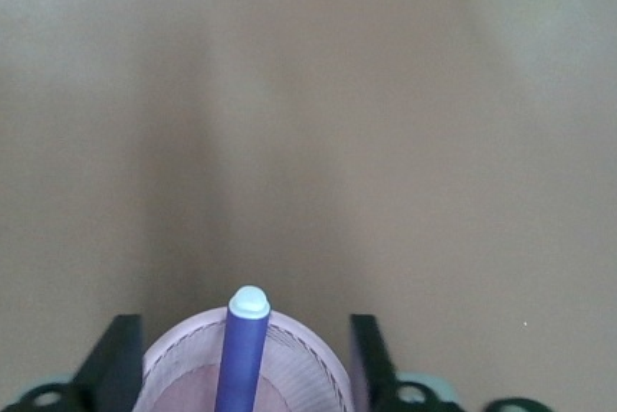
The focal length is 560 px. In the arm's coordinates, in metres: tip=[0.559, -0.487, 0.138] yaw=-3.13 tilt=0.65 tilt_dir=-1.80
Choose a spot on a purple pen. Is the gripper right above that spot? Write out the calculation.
Purple pen: pixel (242, 385)
Spot straight below the gripper: (229, 366)
Gap right in the image: about 0.006 m
Gap up in the image: about -0.006 m
Image right, in the arm's axes = (cos(yaw), sin(yaw)) = (cos(-3.13), sin(-3.13)) = (-1.000, -0.012)
Image up, in the arm's axes = (-sin(yaw), cos(yaw)) = (0.012, -1.000)
Move = gap right * image right + gap up * image up = 0.006 * (-1.000, -0.012) + (-0.006) * (0.012, -1.000) = (-0.006, 0.006) m
Target = tip + move = (0.559, -0.487) + (-0.006, 0.006) = (0.553, -0.481) m
Length of the move = sqrt((-0.006)^2 + 0.006^2) = 0.008 m
Lined up (within 0.02 m)? 0.008 < 0.02, so yes
